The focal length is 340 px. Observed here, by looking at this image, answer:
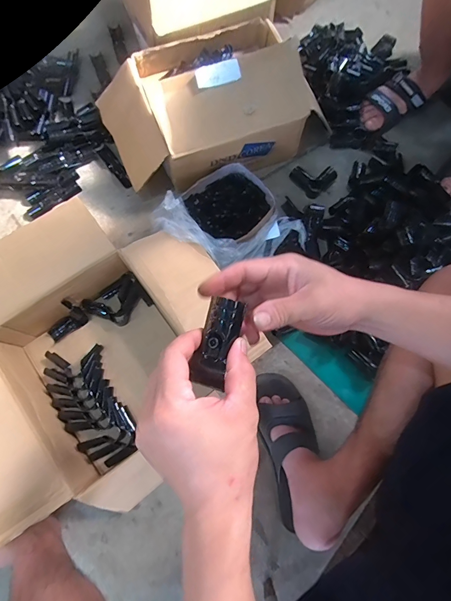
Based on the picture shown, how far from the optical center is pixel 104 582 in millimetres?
619

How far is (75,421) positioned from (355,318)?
55.7 centimetres

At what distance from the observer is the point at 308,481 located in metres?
0.536

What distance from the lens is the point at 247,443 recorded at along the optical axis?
25.5 centimetres

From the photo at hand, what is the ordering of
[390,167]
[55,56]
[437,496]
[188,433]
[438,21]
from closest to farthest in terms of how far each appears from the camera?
[188,433] < [437,496] < [438,21] < [390,167] < [55,56]

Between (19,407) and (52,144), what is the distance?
0.622 meters

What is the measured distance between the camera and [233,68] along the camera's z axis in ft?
2.223

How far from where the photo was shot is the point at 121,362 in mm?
689

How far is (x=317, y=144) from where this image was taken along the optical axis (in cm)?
86.1

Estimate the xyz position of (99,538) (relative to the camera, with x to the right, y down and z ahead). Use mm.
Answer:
(-228, 433, 623)

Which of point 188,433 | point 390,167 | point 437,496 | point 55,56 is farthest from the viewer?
point 55,56

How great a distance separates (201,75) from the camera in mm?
671

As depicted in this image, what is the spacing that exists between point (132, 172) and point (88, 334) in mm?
372

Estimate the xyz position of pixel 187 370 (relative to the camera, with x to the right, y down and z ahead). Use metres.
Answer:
(-0.029, 0.055, 0.266)

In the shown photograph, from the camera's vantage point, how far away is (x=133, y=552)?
61.2 centimetres

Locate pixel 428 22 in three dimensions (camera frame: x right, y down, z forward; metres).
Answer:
(0.377, -0.518, 0.638)

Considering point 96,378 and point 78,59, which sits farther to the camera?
point 78,59

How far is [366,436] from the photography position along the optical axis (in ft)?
1.611

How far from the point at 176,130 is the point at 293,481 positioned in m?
0.686

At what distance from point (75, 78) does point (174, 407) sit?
3.340 feet

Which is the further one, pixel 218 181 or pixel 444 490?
pixel 218 181

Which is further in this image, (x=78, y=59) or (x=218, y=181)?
(x=78, y=59)

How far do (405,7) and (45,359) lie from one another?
4.481 ft
